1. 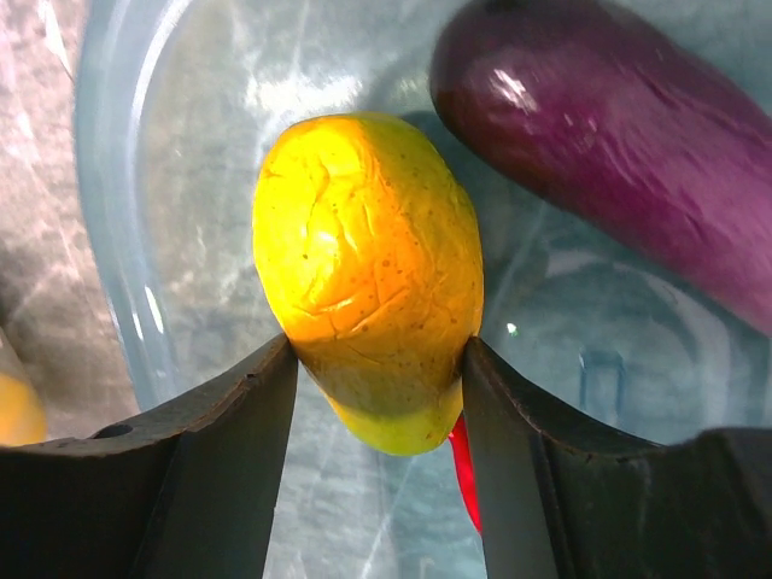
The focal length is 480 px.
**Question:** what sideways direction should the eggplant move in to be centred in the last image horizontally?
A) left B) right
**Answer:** A) left

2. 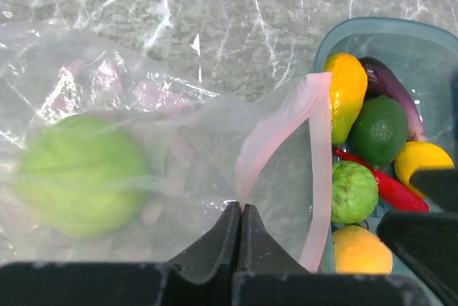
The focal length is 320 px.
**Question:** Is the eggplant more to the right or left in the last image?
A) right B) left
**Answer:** A) right

